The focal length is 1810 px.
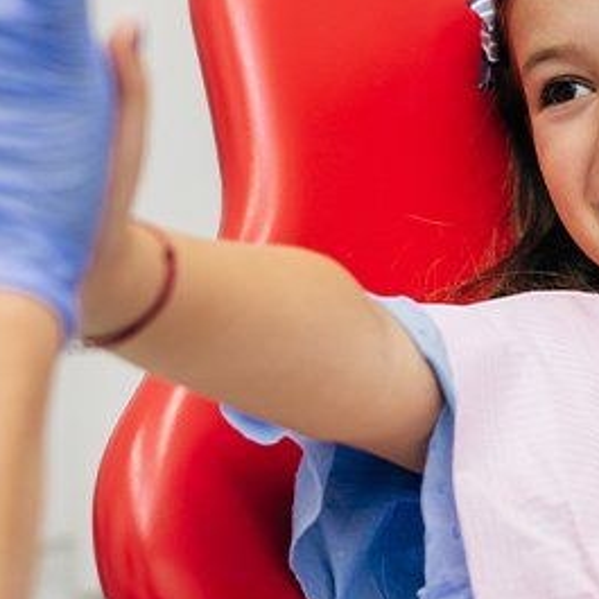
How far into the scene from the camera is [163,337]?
692mm

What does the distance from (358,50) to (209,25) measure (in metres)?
0.09

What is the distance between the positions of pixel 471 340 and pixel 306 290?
117mm

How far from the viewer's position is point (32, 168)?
542mm

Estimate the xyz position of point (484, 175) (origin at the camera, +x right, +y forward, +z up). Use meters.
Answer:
(0.11, 1.10, 0.08)

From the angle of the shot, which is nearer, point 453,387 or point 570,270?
point 453,387

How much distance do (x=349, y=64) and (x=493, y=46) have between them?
9 cm

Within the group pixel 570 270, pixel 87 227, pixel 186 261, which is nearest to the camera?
pixel 87 227

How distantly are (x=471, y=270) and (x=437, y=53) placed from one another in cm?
14

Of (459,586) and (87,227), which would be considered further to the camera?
(459,586)

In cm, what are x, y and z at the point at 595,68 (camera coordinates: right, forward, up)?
(16, 100, 13)

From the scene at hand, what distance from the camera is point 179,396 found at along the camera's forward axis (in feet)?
2.98

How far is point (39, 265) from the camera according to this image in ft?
1.77

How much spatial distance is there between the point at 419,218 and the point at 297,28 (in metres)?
0.13

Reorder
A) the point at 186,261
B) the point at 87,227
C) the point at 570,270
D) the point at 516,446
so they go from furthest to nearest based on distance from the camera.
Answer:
the point at 570,270, the point at 516,446, the point at 186,261, the point at 87,227

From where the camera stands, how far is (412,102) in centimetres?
108

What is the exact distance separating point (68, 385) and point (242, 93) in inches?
52.0

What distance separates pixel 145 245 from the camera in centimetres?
66

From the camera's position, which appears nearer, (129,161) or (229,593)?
(129,161)

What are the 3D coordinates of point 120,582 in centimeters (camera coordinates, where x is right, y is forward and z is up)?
(-8, 87, -13)

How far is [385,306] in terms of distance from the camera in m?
0.83

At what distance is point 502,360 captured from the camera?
2.78 feet

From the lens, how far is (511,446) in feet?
2.69
